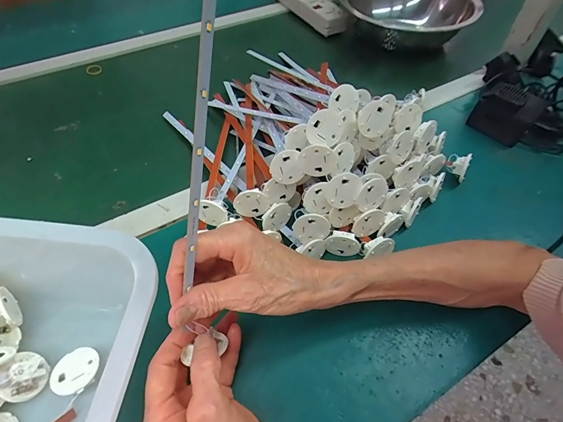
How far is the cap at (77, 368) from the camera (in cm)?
28.4
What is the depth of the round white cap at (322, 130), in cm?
32.6
